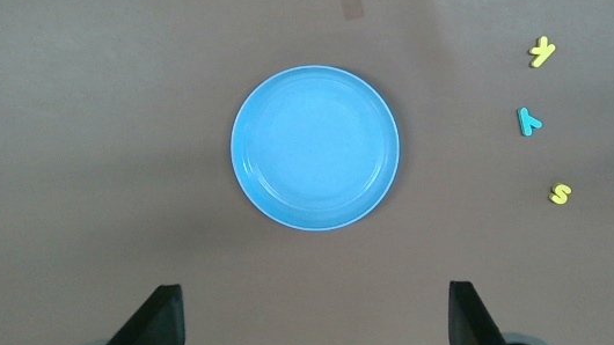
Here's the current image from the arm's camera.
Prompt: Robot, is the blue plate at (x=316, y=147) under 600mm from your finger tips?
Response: yes

